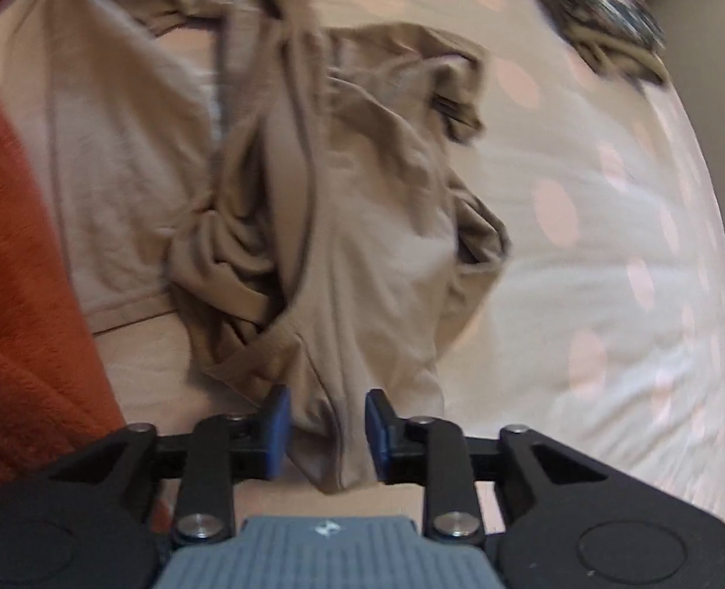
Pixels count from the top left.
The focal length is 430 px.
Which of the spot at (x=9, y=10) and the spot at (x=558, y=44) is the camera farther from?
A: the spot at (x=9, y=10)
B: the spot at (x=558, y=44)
B: the spot at (x=558, y=44)
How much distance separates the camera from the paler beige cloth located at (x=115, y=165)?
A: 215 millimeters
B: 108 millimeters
A: 215 millimeters
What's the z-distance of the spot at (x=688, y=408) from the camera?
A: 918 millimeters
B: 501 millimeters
B: 501 millimeters
